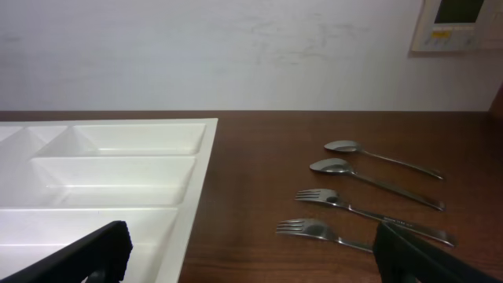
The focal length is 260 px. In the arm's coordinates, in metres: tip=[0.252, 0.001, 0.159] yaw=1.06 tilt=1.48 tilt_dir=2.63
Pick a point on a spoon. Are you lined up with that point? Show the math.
Spoon: at (334, 166)
Where the gripper would land, going straight down: below the picture
Gap right in the picture ≈ 0.131 m
Gap up in the picture ≈ 0.266 m
Picture right, in the arm's axes = (cos(yaw), sin(yaw)) = (cos(1.06), sin(1.06)) = (0.489, 0.872)
Picture up, in the arm's axes = (-sin(yaw), cos(yaw)) = (-0.872, 0.489)
Move = gap right × picture right + gap up × picture up = 0.131 × (0.489, 0.872) + 0.266 × (-0.872, 0.489) = (-0.168, 0.244) m
New position = tip + move = (0.252, 0.001) + (-0.168, 0.244) = (0.084, 0.245) m
Distance to move = √((-0.168)² + 0.244²) = 0.296 m
Lined up (within 0.02 m)? 0.296 ≥ 0.02, so no
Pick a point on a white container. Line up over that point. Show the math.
White container: at (93, 173)
Where the gripper would land, going straight down: below the picture
Gap right in the picture ≈ -0.237 m
Gap up in the picture ≈ 0.240 m
Picture right, in the arm's axes = (cos(yaw), sin(yaw)) = (cos(1.06), sin(1.06)) = (0.489, 0.872)
Picture up, in the arm's axes = (-sin(yaw), cos(yaw)) = (-0.872, 0.489)
Move = gap right × picture right + gap up × picture up = -0.237 × (0.489, 0.872) + 0.240 × (-0.872, 0.489) = (-0.325, -0.089) m
New position = tip + move = (0.252, 0.001) + (-0.325, -0.089) = (-0.073, -0.088) m
Distance to move = √((-0.325)² + (-0.089)²) = 0.337 m
Lined up before the move (within 0.02 m)? 0.337 ≥ 0.02, so no
